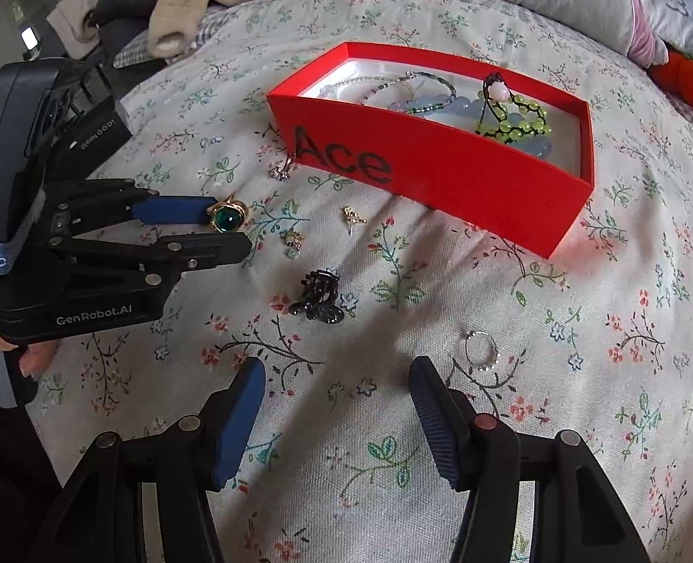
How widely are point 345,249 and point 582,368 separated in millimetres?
140

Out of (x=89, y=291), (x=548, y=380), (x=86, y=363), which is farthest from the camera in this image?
(x=86, y=363)

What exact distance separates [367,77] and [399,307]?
16.8cm

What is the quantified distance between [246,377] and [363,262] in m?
0.084

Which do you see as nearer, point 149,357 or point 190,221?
point 149,357

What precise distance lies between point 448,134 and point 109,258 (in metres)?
0.155

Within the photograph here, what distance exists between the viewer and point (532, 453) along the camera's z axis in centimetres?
6.3

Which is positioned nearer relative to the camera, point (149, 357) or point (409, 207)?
point (149, 357)

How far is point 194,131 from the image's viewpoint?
0.754 ft

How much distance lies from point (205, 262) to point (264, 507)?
0.378 ft

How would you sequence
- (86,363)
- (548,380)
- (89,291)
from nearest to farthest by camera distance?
(89,291) → (548,380) → (86,363)

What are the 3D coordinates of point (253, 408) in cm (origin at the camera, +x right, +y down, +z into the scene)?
(-3.3, 4.5, 9.8)

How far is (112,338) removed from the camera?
14.3 centimetres

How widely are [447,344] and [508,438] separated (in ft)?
0.201

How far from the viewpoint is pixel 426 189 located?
0.513ft

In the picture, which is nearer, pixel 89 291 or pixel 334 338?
pixel 89 291

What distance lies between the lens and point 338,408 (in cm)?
11.8

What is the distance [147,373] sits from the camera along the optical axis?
13.2cm

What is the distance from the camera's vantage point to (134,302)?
0.100 metres

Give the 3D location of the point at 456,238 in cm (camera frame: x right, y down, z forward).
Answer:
(5.8, -2.3, 15.2)

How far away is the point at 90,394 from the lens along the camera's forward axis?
0.127 m

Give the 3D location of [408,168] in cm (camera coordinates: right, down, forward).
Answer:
(3.3, -6.0, 15.1)

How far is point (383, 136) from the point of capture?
0.141m
